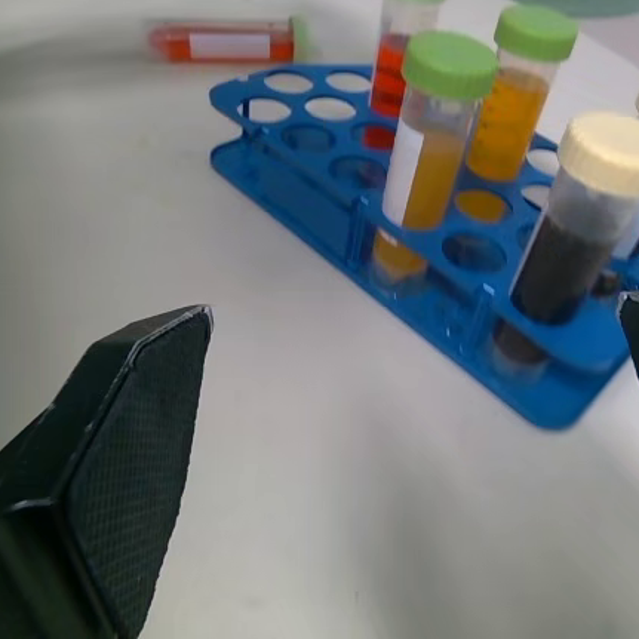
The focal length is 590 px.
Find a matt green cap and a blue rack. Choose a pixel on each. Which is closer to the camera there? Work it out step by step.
Matt green cap: at (448, 64), depth ~ 21.6 cm
Blue rack: at (303, 165), depth ~ 27.9 cm
Comparison: 21.6 < 27.9
Closer to the camera: matt green cap
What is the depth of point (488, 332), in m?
0.254
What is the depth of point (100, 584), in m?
0.061
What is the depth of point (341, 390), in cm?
24.4
